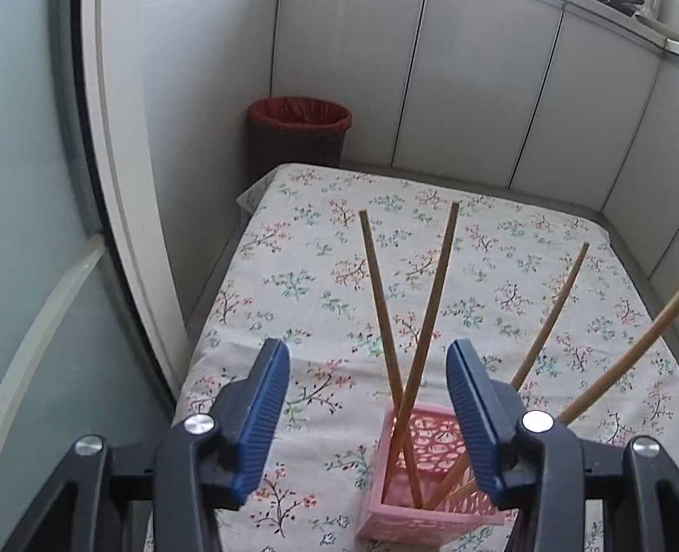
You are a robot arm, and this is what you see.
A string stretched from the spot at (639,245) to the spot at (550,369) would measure 92.2 centimetres.
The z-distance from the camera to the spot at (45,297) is 20.6 centimetres.
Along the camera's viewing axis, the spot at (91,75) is 18.3 centimetres out.
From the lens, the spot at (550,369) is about 37.4 centimetres away.
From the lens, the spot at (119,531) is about 5.7 centimetres away.
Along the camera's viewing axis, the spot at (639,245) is 94.2 centimetres out.
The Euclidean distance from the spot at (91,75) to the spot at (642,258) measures 131.8 centimetres.
